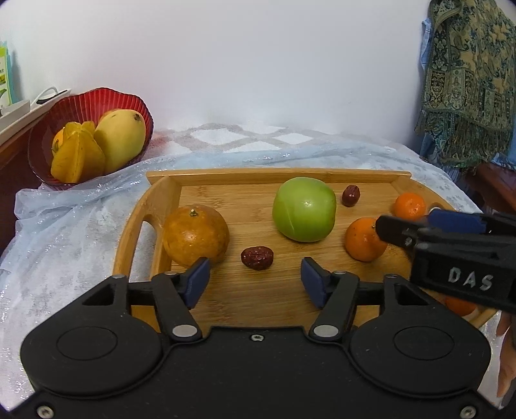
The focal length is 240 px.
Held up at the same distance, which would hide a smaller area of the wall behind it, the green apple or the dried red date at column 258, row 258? the dried red date
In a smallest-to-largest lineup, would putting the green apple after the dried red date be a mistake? no
